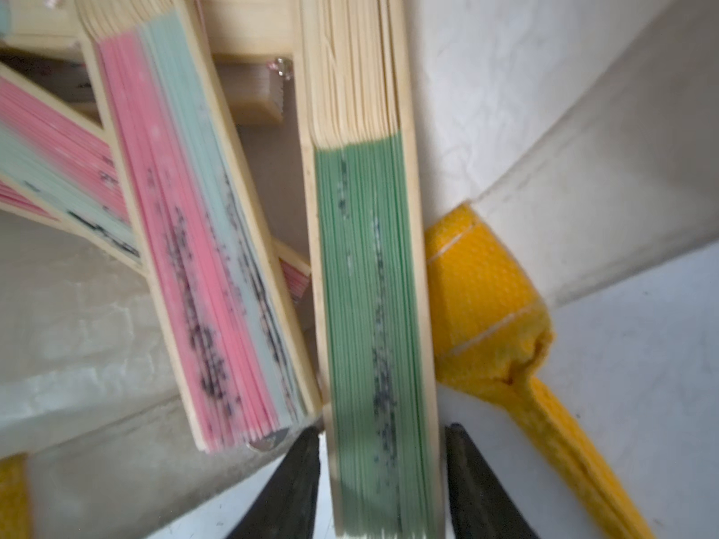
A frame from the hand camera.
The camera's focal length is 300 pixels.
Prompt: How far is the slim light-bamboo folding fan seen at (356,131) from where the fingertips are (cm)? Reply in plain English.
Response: Looks like 8.6 cm.

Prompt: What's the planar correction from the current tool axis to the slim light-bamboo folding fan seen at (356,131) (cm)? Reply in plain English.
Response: The gripper should go 0.8 cm to the left and 8.3 cm up.

